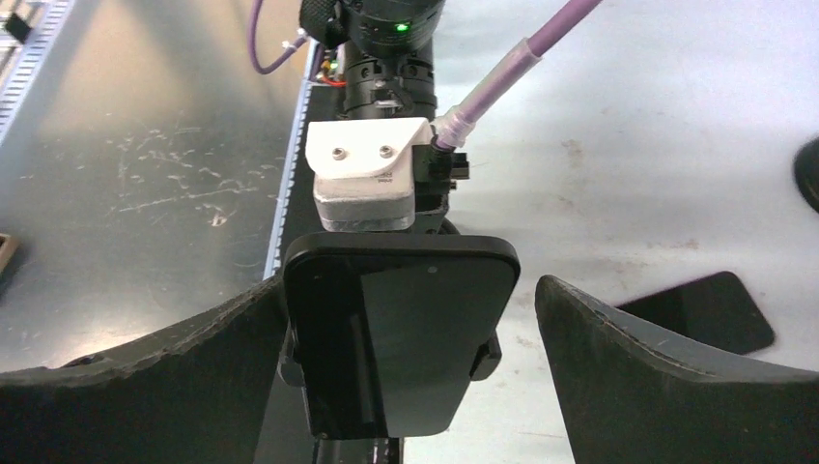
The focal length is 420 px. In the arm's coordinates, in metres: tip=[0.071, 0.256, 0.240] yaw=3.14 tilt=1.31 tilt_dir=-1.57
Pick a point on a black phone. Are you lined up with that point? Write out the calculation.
Black phone: at (706, 308)
Going straight down, the gripper lands at: (423, 364)
Offset right in the image ≈ 0.251 m
Offset up in the image ≈ 0.043 m
Image right, in the arm's axes = (cos(yaw), sin(yaw)) = (cos(3.14), sin(3.14)) = (-1.000, 0.002)
Image up, in the arm's axes = (-sin(yaw), cos(yaw)) = (-0.002, -1.000)
Move = offset right × image right + offset up × image up = 0.251 × (-1.000, 0.002) + 0.043 × (-0.002, -1.000) = (-0.251, -0.042) m
Goal = tip + move = (0.071, 0.256) + (-0.251, -0.042) = (-0.180, 0.214) m
Distance to move = √((-0.251)² + (-0.042)²) = 0.254 m
Lined up (within 0.02 m)? 0.254 ≥ 0.02, so no
